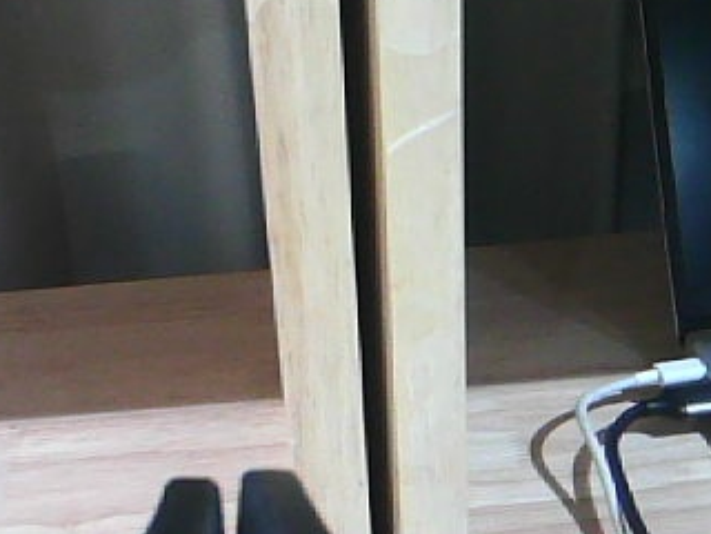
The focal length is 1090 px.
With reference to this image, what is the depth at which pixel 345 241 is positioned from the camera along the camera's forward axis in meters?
0.236

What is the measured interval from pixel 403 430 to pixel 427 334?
2.5 cm

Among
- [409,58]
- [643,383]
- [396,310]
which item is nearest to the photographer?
[409,58]

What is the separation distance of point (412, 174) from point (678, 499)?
20.6 cm

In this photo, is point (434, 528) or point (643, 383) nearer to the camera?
point (434, 528)

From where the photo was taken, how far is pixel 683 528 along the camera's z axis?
0.374 metres

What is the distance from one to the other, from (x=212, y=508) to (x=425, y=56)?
0.139 meters

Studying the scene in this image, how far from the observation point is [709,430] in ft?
1.382

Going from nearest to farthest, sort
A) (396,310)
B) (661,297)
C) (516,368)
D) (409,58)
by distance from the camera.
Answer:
(409,58) < (396,310) < (516,368) < (661,297)

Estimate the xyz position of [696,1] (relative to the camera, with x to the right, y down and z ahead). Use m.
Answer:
(0.136, -0.107, 0.465)

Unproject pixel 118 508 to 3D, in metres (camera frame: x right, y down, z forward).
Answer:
(-0.084, 0.086, 0.386)

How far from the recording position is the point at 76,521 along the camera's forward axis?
380mm

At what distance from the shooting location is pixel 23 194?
24.90 inches

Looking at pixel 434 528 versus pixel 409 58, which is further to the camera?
pixel 434 528

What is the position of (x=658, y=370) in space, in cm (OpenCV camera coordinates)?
(11.4, 3.9, 43.3)

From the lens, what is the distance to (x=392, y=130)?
23.0cm

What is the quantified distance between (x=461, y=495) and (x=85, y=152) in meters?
0.421

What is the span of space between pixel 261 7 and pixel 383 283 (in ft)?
0.223

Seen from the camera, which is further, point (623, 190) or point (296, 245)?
point (623, 190)

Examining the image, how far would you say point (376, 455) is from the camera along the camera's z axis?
0.942 ft

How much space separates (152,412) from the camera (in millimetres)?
442

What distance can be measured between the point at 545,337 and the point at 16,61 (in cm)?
32.7

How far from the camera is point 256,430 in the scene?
42.8cm
